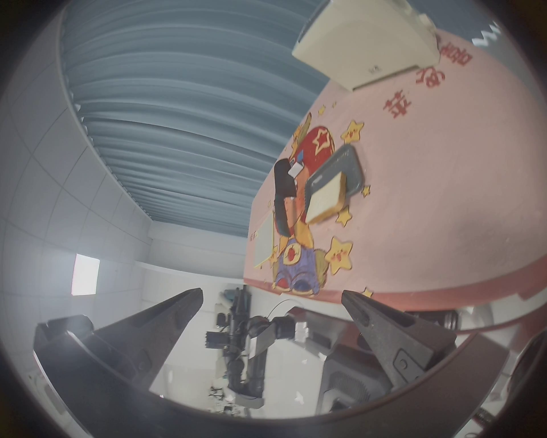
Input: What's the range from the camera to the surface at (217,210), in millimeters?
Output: approx. 2541 mm
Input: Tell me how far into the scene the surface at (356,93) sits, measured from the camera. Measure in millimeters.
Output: approx. 237 mm
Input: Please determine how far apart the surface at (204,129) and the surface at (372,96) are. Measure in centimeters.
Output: approx. 121.1 cm
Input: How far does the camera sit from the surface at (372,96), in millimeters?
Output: approx. 197 mm
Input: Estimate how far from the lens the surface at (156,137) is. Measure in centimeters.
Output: approx. 105.1 cm
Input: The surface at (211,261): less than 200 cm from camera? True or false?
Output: false
